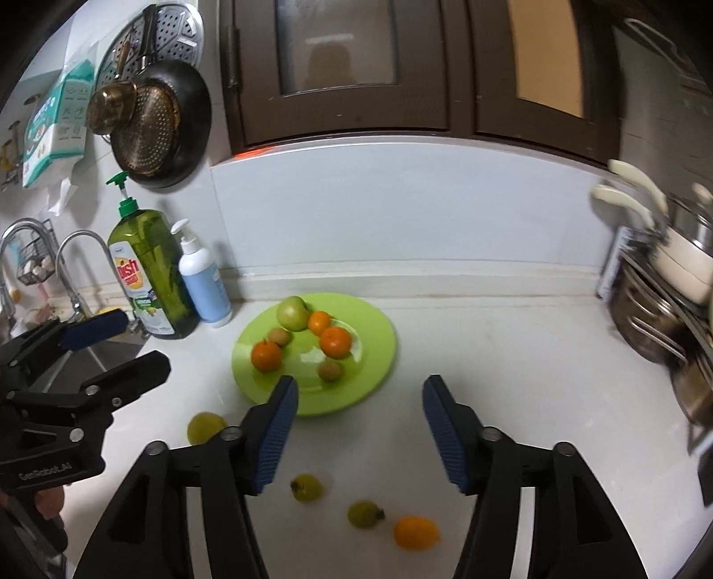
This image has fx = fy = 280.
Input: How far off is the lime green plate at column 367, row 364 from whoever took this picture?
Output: 33.2 cm
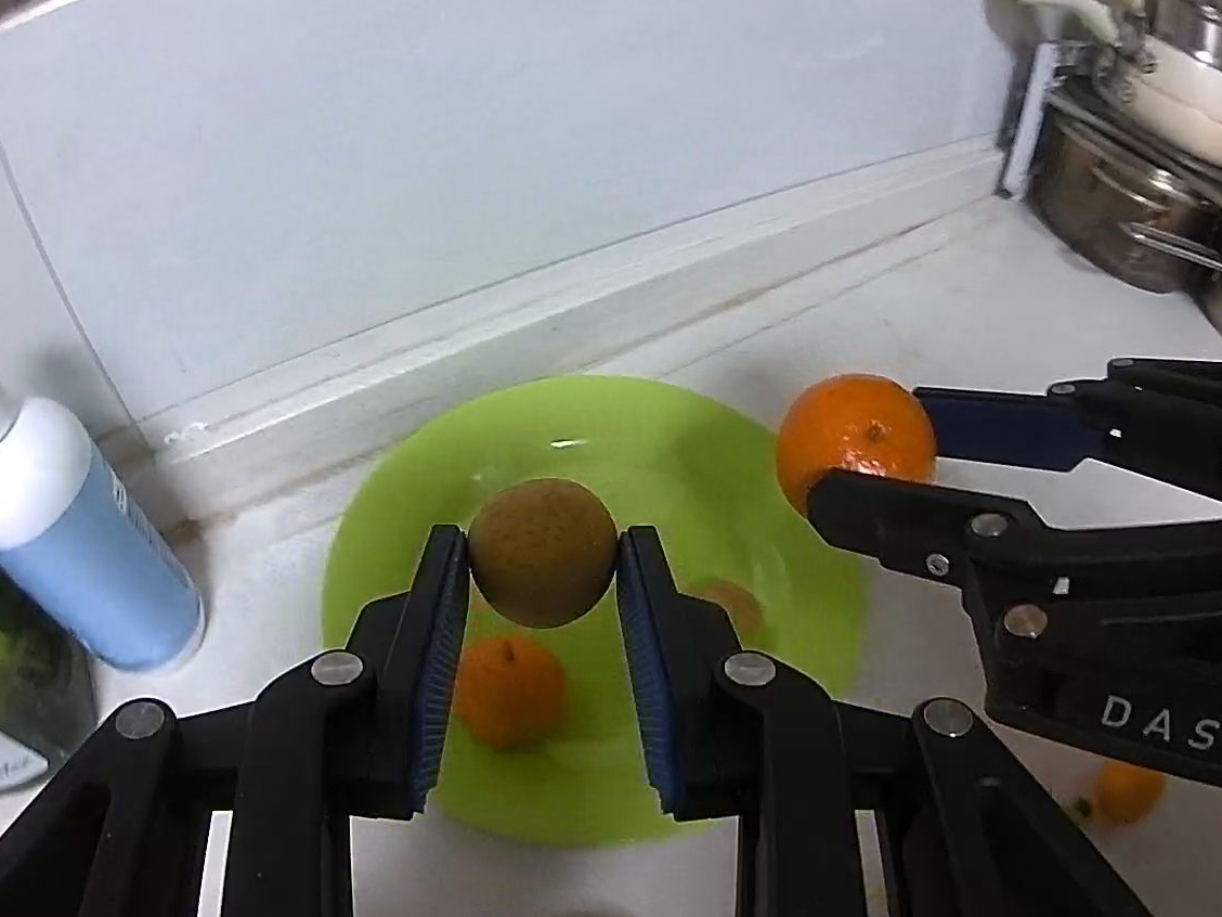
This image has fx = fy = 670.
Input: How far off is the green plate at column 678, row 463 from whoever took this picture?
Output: 30.7 cm
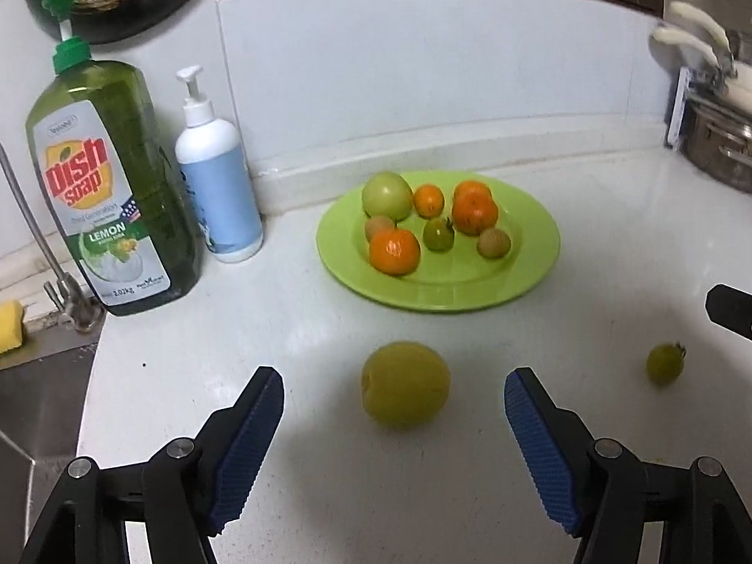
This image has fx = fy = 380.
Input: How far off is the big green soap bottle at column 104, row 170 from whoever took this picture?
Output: 21.6 cm
